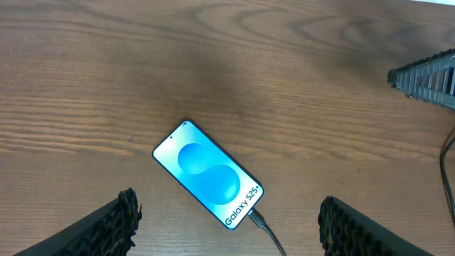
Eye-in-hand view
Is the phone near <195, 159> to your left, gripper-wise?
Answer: yes
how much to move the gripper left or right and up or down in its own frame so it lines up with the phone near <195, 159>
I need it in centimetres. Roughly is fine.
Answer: left 5 and down 11
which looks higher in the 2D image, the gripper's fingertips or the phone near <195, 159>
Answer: the phone near <195, 159>
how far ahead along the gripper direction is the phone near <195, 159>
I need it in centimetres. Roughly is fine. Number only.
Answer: 20
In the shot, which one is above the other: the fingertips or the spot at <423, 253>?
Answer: the fingertips
